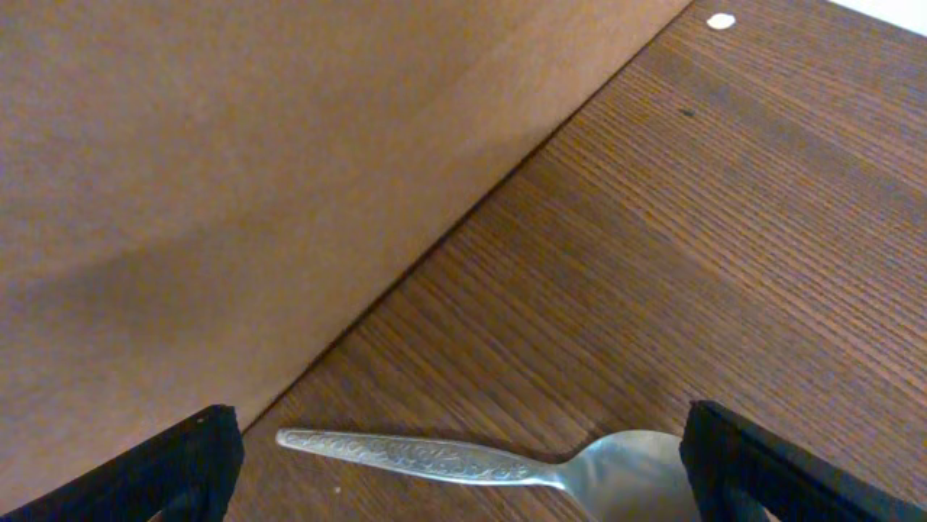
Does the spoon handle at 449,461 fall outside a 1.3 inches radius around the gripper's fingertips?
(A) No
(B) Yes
B
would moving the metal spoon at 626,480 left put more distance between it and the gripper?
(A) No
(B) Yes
A
